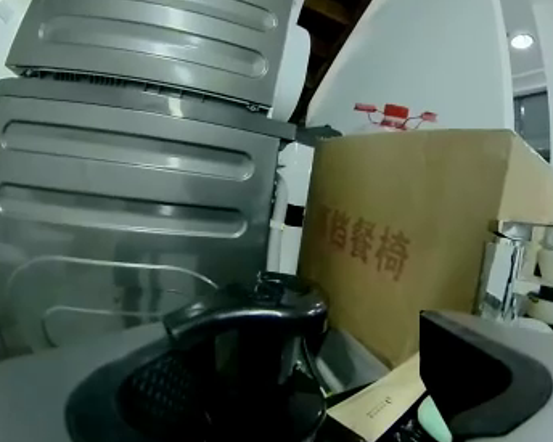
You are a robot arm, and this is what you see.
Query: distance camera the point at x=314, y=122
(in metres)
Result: Approximately 2.130 m.
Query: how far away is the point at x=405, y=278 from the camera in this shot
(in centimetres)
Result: I'd say 38.5 cm.
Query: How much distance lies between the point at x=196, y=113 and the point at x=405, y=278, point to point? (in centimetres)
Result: About 44.8 cm.
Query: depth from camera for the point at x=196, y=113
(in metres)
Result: The camera is 0.360 m from the point at x=196, y=113.
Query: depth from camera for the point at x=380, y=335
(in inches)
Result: About 17.2 in from the camera.
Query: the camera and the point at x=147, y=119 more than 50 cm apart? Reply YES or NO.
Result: NO
